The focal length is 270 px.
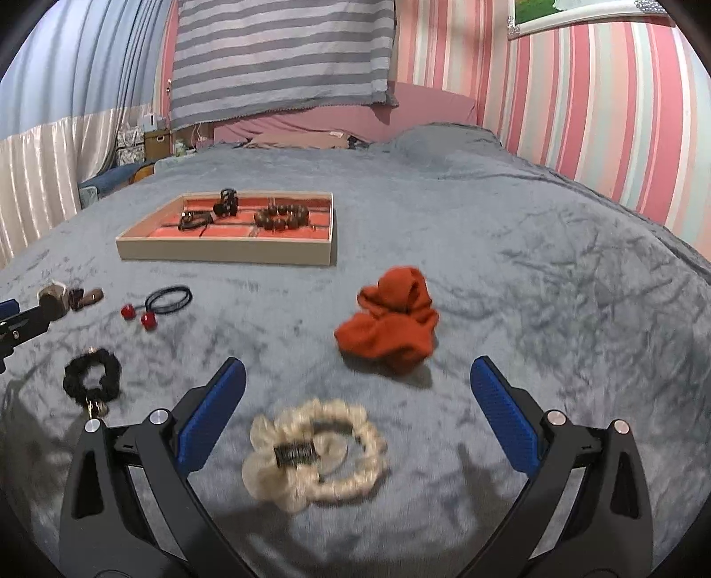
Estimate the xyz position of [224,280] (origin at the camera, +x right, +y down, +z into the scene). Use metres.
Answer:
(-0.149, -0.003, 0.289)

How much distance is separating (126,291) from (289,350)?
0.23 meters

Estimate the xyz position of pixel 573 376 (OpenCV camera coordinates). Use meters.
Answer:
(0.219, 0.094, 0.199)

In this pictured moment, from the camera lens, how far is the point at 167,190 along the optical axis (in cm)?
64.4

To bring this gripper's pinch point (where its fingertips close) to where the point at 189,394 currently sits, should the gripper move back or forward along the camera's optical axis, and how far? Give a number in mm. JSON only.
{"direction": "back", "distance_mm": 54}

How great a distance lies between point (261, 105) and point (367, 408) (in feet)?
6.78

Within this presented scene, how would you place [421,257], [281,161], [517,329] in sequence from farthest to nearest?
[281,161]
[421,257]
[517,329]

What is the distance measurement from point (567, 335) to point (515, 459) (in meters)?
0.26

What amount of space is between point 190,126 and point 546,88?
8.049 feet

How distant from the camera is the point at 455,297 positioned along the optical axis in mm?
292

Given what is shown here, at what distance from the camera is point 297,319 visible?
0.25m

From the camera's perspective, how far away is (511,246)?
371 mm

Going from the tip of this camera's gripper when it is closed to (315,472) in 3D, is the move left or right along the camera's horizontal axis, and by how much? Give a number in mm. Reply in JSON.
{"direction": "left", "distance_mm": 23}

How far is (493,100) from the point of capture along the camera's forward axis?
1.46 metres

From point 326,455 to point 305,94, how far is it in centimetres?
204.6

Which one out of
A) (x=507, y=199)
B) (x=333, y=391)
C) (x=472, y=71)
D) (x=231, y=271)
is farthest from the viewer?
(x=472, y=71)

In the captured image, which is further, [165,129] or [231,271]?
[165,129]

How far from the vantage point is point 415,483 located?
0.13 meters

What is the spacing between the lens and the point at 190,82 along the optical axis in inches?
54.97

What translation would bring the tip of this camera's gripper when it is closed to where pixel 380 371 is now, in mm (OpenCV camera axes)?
(19, 34, 84)

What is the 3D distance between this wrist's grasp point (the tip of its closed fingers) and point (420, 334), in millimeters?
73

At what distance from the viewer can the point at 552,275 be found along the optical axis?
305 mm

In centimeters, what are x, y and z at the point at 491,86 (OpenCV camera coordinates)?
(99.3, -143.5, 144.2)

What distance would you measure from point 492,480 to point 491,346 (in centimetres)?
13.7

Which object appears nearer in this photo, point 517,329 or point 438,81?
point 517,329

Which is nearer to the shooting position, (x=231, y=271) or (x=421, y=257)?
(x=231, y=271)

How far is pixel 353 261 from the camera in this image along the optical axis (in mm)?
352
